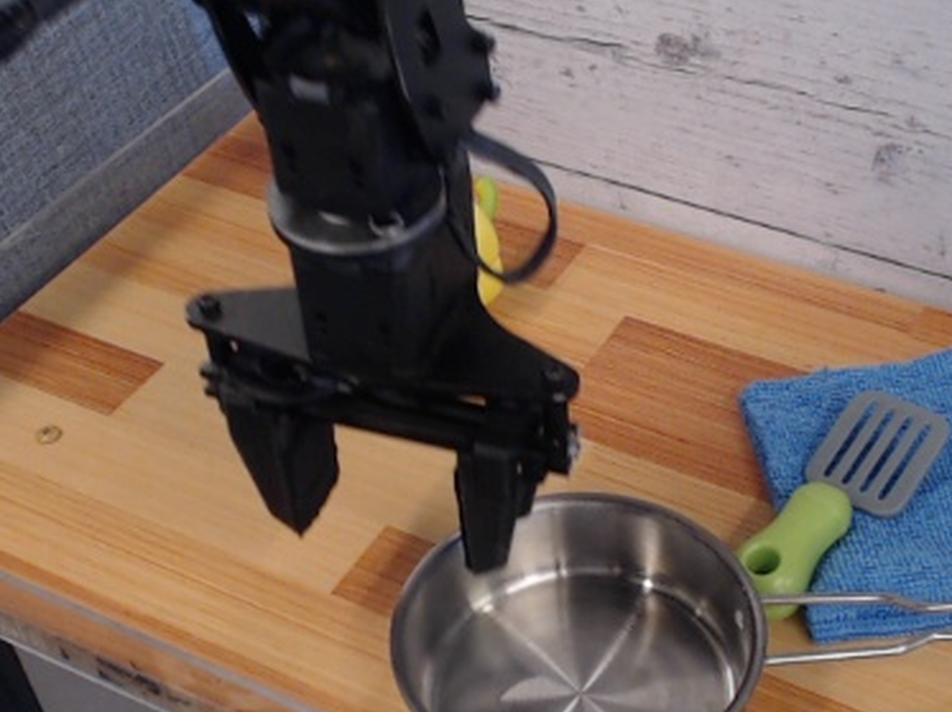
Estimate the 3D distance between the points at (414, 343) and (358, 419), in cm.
3.8
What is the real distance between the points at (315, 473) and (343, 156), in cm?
12.4
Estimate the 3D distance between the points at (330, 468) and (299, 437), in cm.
2.7
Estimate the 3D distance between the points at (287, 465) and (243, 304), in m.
0.045
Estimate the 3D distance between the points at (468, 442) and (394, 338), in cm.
3.5
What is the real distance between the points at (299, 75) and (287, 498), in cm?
13.3
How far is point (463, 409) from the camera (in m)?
0.392
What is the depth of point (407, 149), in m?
0.339
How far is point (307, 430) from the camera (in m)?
0.420
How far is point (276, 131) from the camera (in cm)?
33.2
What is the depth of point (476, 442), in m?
0.379
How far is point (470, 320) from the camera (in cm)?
38.9
